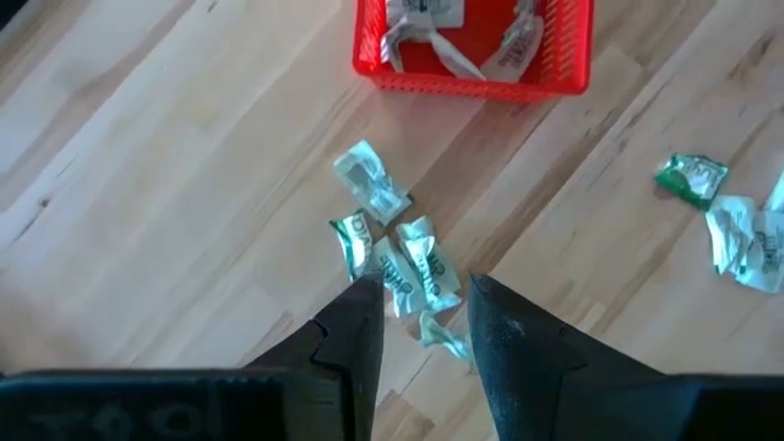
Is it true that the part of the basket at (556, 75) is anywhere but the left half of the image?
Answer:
yes
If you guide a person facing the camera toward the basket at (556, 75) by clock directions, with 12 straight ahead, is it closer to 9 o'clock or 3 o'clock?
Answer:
9 o'clock
